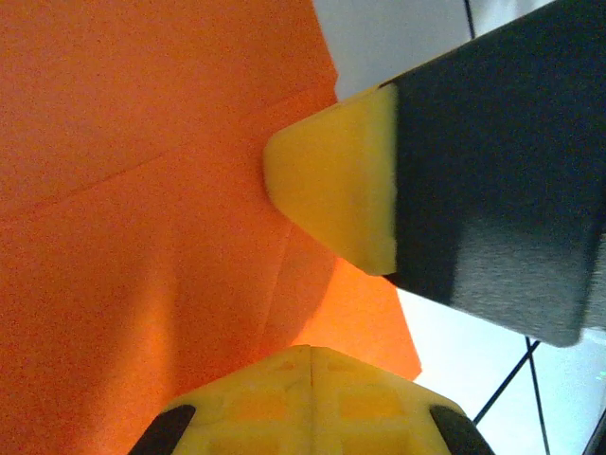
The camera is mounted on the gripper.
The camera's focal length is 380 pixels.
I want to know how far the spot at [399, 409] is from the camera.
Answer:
64 mm
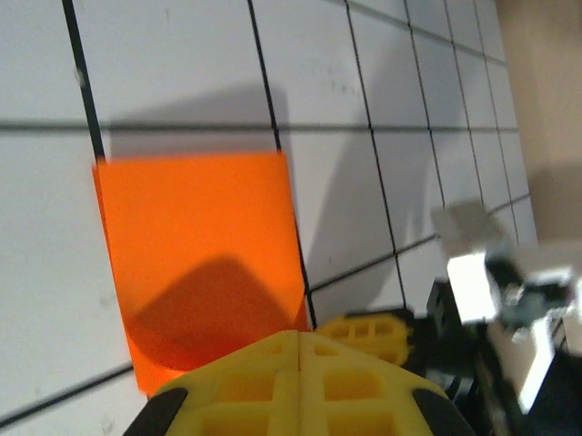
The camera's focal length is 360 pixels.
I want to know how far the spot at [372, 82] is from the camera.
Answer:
290 mm
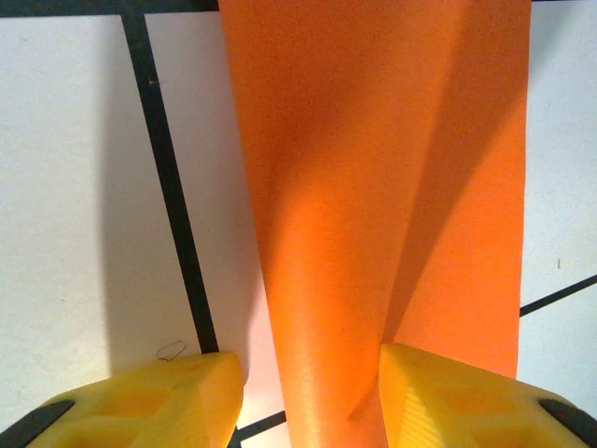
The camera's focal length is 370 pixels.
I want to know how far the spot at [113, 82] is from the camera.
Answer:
66 mm
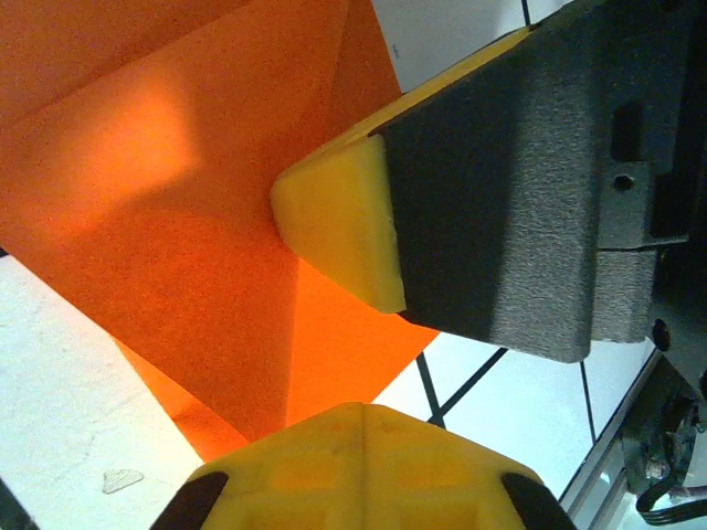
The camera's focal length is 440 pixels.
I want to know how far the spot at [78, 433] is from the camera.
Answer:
82 mm
